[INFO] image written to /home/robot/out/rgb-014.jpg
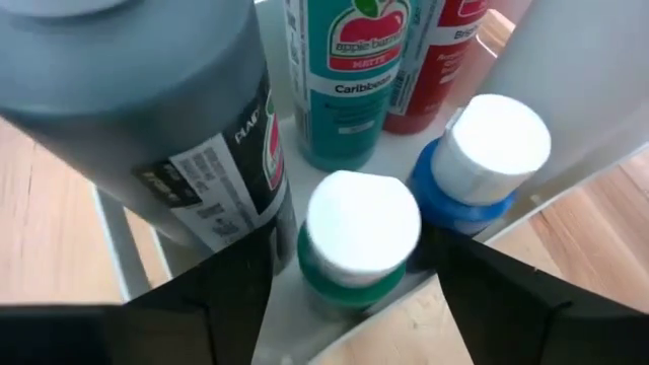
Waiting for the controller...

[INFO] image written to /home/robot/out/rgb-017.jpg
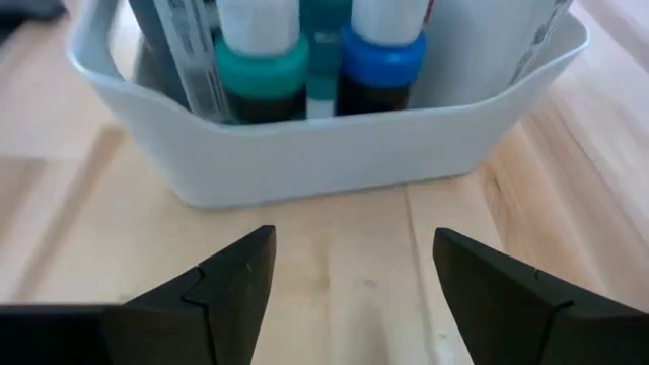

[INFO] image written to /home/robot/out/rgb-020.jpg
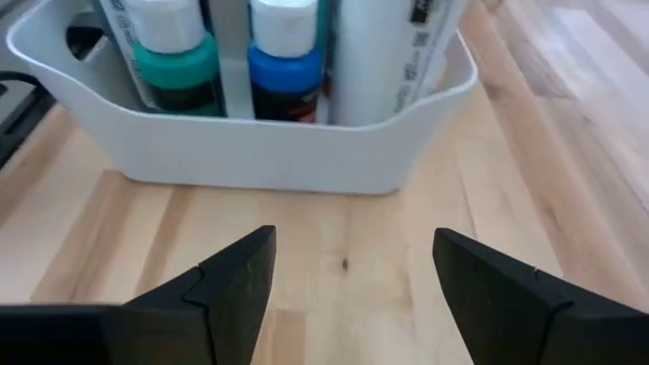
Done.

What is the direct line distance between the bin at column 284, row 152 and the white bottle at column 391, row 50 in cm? 6.9
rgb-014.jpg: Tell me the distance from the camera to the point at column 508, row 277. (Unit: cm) 7.1
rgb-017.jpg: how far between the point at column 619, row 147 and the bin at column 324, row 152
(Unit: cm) 20.5
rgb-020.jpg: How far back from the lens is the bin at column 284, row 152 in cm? 16.5
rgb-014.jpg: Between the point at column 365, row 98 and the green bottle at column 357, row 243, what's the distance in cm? 8.6
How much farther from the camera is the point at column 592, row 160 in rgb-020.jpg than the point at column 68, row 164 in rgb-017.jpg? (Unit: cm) 5.9
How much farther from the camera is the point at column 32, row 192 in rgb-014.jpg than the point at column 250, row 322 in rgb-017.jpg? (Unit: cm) 10.3
